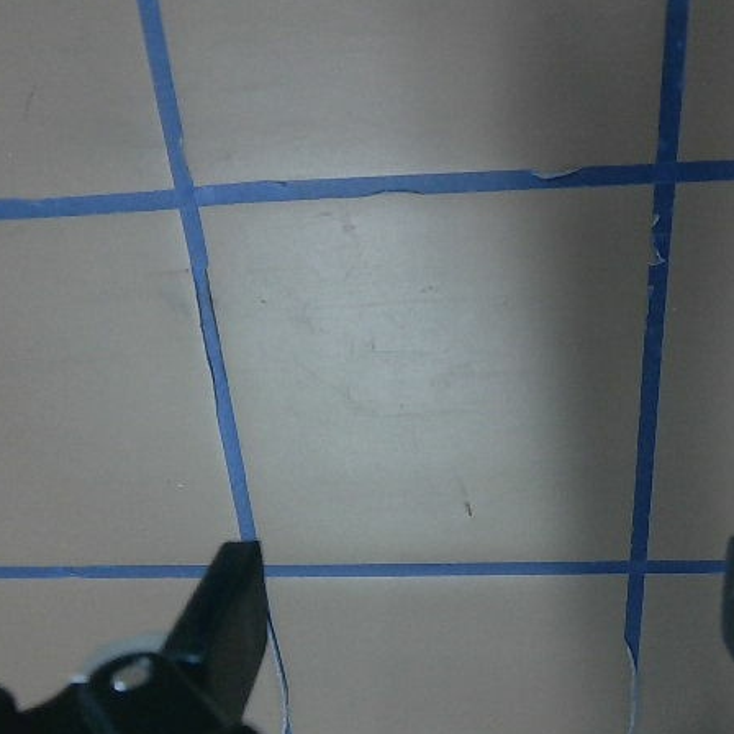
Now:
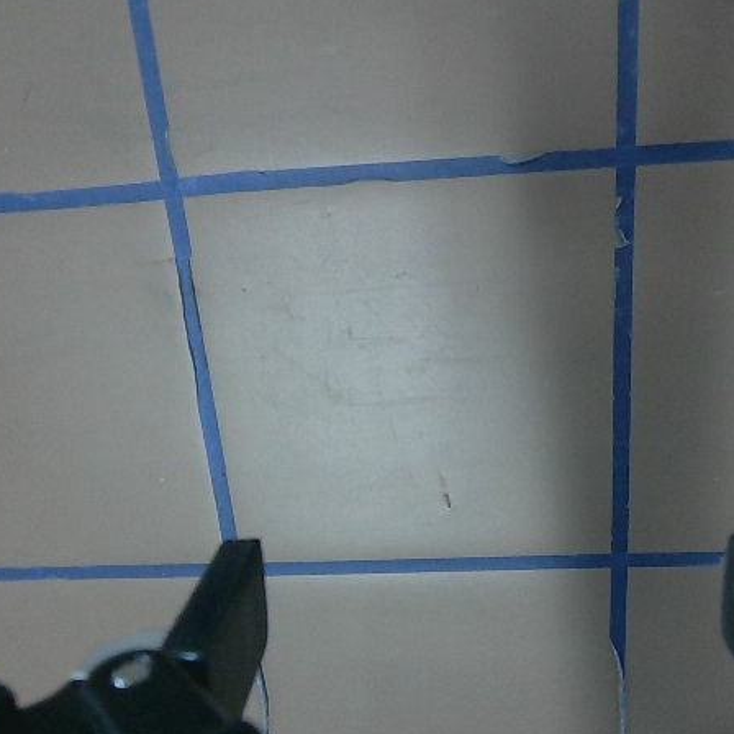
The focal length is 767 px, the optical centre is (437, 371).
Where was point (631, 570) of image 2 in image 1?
[648, 577]
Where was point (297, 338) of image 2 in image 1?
[318, 350]
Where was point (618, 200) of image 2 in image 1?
[655, 217]
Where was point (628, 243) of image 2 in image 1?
[663, 261]
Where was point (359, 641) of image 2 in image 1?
[377, 638]
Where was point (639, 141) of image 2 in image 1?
[680, 157]
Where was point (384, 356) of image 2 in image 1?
[407, 369]
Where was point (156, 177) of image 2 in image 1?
[170, 186]
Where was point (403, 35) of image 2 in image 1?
[435, 41]
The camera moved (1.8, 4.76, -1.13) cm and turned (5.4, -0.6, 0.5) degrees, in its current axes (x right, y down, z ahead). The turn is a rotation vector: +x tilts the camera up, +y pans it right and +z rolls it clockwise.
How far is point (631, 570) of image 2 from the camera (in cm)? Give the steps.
Same point in image 1: (648, 577)
Lens distortion: small
With the camera's turn undone = (648, 577) rotated by (-5.4, 0.6, -0.5) degrees = (665, 656)
Disparity in y = 656 - 570 = 86 px
Pixels from centre = 656 - 371 = 285 px
Depth = (focal length · move down - pixels from centre · move ahead) / disparity = (767 · 4.76 - 285 · (-1.13)) / 86 = (3650.92 - (-322.05)) / 86 = 3972.97 / 86 = 46.2 cm
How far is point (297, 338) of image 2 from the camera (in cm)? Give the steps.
Same point in image 1: (318, 350)
Lens distortion: small
With the camera's turn undone = (318, 350) rotated by (-5.4, 0.6, -0.5) degrees = (326, 423)
Disparity in y = 423 - 338 = 85 px
Pixels from centre = 423 - 371 = 52 px
Depth = (focal length · move down - pixels from centre · move ahead) / disparity = (767 · 4.76 - 52 · (-1.13)) / 85 = (3650.92 - (-58.76)) / 85 = 3709.68 / 85 = 43.6 cm
